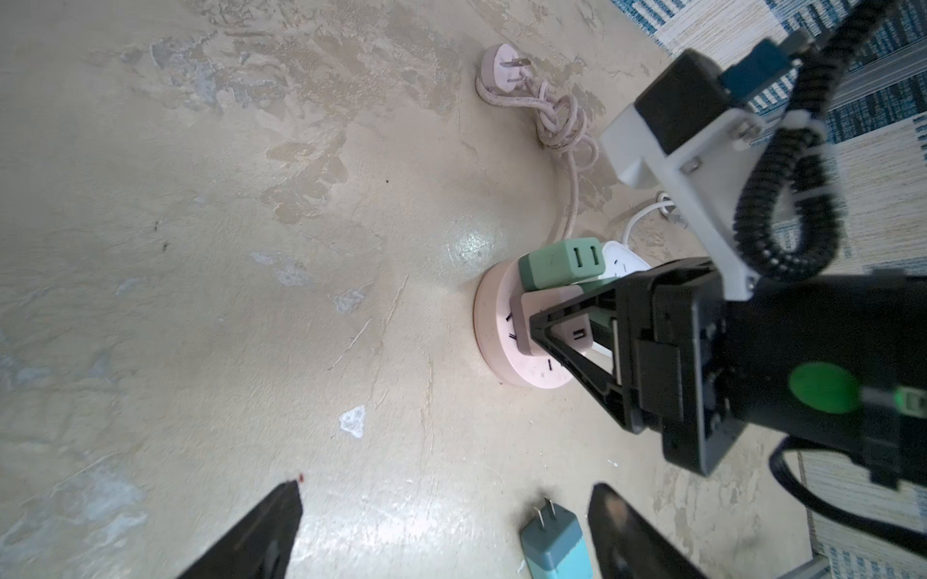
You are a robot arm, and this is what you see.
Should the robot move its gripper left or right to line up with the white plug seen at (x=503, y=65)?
right
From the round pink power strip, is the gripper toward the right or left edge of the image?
left
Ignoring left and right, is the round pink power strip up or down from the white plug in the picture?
down
